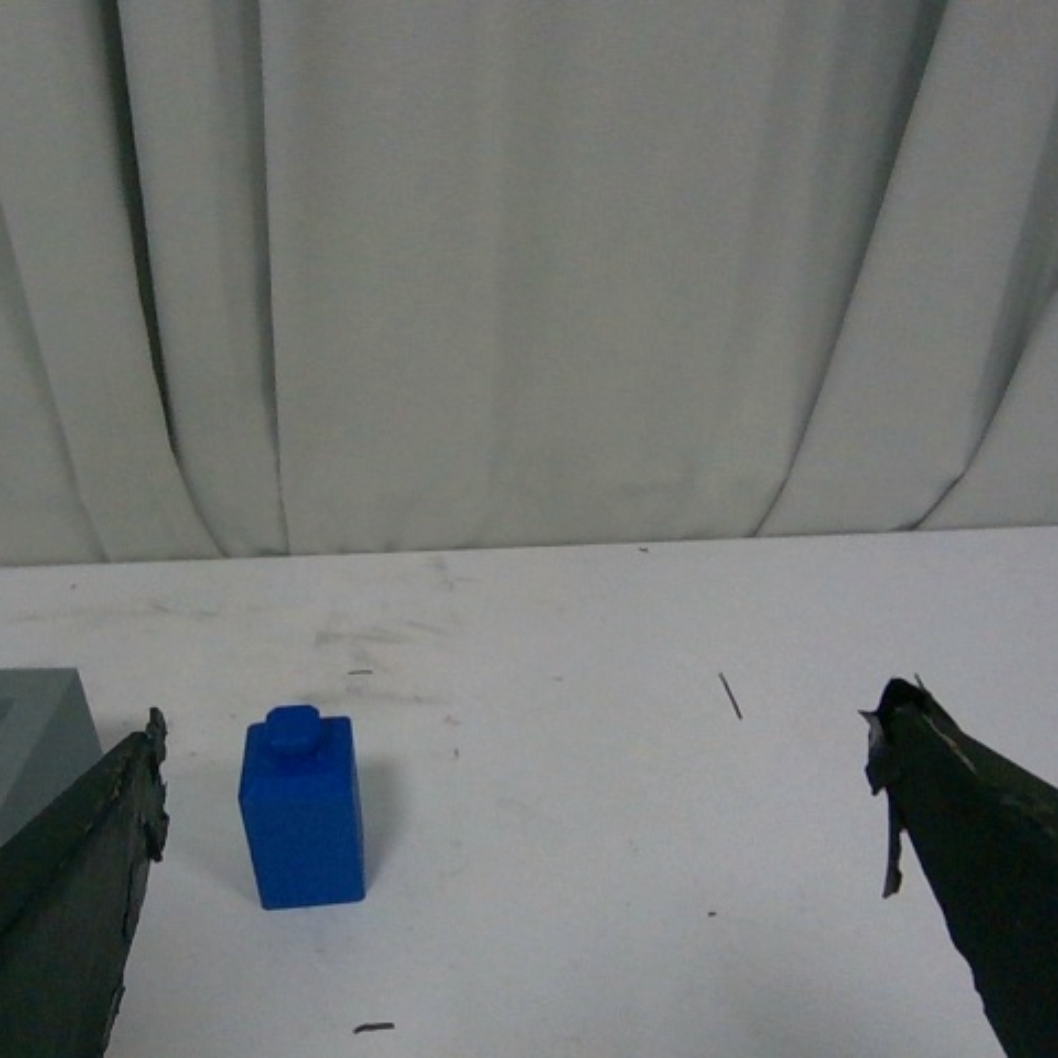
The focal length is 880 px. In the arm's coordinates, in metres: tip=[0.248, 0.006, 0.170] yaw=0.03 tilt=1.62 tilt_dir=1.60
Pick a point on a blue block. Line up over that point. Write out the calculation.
Blue block: pixel (303, 814)
Where the gripper would land: below the picture
Gap right in the picture ~ -0.059 m
Gap up in the picture ~ 0.180 m
Picture right, in the arm's axes = (cos(yaw), sin(yaw)) = (cos(0.03), sin(0.03)) = (1.000, 0.030)
Picture up, in the arm's axes = (-sin(yaw), cos(yaw)) = (-0.030, 1.000)
Move = gap right * picture right + gap up * picture up = -0.059 * (1.000, 0.030) + 0.180 * (-0.030, 1.000) = (-0.064, 0.178) m
Target = tip + move = (0.248, 0.006) + (-0.064, 0.178) = (0.184, 0.184) m
Length of the move = sqrt((-0.064)**2 + 0.178**2) = 0.189 m
Already lined up (within 0.02 m)? 0.189 >= 0.02, so no
